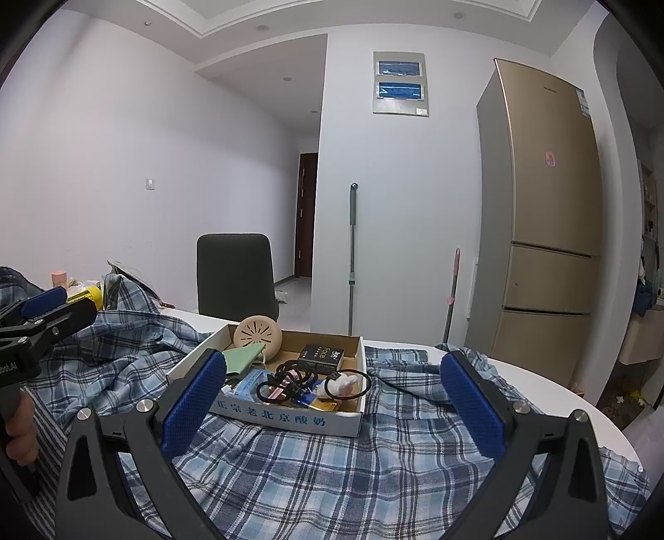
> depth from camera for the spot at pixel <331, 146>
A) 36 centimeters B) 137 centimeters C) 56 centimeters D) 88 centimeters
B)
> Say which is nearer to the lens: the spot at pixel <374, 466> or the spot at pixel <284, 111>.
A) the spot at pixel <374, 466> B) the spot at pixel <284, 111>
A)
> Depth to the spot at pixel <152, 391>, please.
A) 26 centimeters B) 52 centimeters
A)
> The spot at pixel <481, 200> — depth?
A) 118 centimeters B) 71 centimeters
A)
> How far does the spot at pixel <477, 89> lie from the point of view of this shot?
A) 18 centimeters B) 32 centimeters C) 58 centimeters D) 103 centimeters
D)
